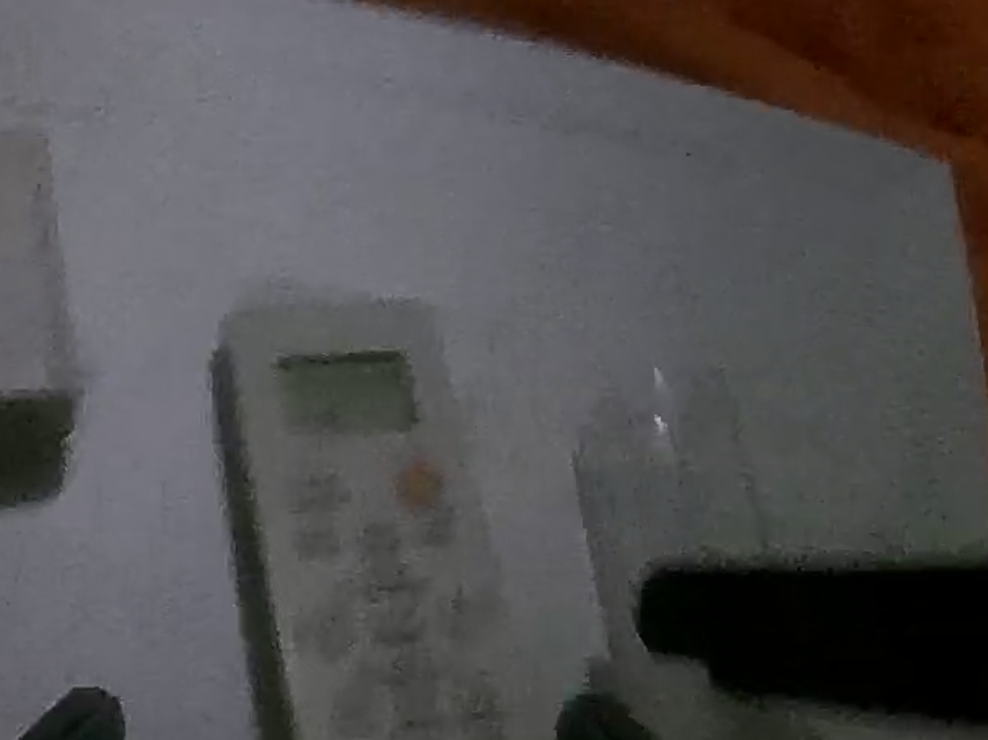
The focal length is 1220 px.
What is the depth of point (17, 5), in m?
0.272
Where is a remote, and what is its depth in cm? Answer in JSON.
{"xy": [350, 483], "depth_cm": 23.7}
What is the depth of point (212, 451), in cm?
24.9
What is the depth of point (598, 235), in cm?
29.1
